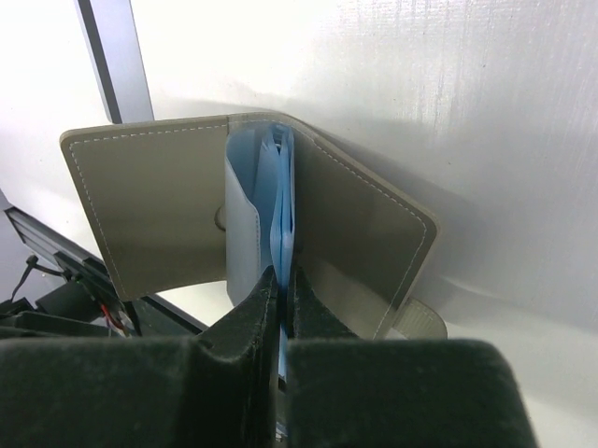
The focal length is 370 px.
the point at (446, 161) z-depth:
117 millimetres.
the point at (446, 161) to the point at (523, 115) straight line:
25 millimetres.
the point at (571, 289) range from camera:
113 millimetres.
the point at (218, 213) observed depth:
172 millimetres.
